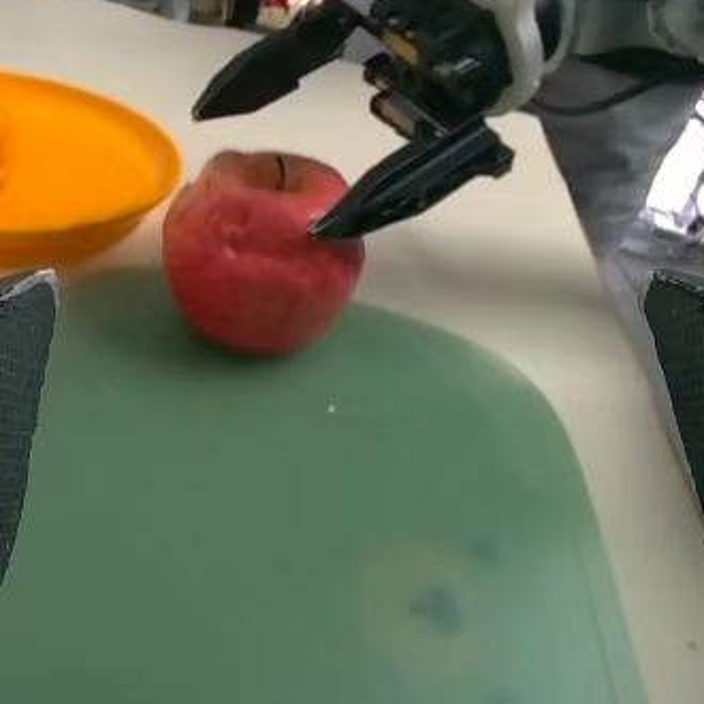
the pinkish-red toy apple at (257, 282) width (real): 0.075 m
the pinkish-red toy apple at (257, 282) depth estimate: 0.304 m
